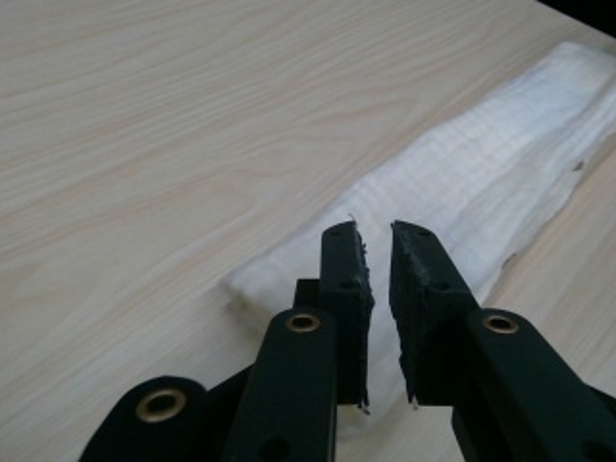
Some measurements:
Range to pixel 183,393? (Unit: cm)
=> 6 cm
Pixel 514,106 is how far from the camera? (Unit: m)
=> 0.24 m
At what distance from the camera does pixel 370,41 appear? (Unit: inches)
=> 12 in
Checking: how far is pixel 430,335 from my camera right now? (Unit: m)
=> 0.08 m
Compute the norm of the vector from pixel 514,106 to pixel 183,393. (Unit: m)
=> 0.25 m
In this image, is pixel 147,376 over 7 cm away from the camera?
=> Yep
